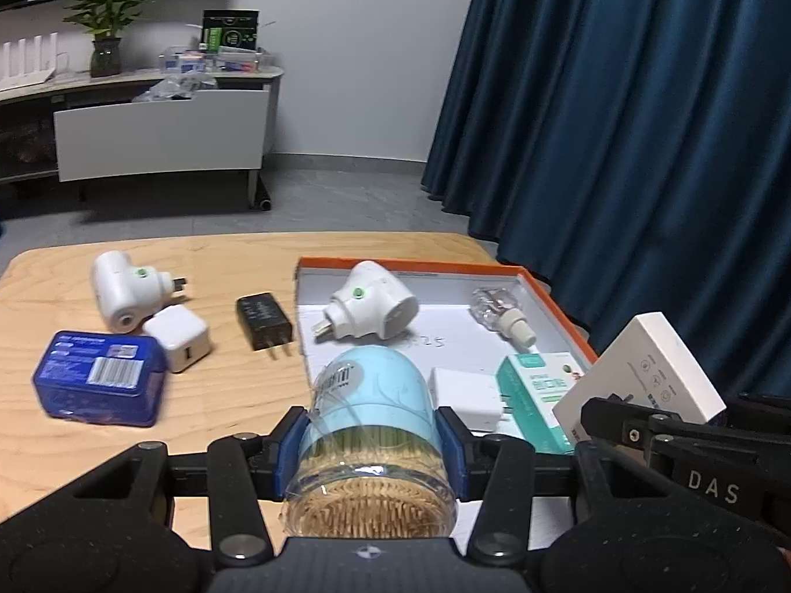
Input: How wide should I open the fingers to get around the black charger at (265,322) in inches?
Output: 1.4
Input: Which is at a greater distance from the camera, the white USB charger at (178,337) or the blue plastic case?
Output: white USB charger
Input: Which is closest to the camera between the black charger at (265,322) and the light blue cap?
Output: light blue cap
